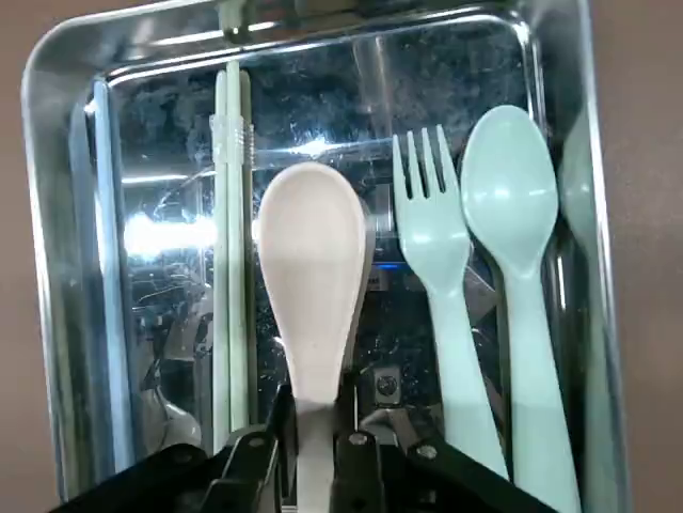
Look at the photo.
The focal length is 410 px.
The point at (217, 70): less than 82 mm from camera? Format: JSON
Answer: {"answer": false}
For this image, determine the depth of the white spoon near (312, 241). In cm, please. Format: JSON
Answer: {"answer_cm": 14.2}
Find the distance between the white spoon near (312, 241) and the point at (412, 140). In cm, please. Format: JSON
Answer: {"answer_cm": 5.3}
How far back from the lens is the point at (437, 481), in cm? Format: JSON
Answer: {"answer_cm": 9.3}
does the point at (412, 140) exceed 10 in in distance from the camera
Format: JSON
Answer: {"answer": false}
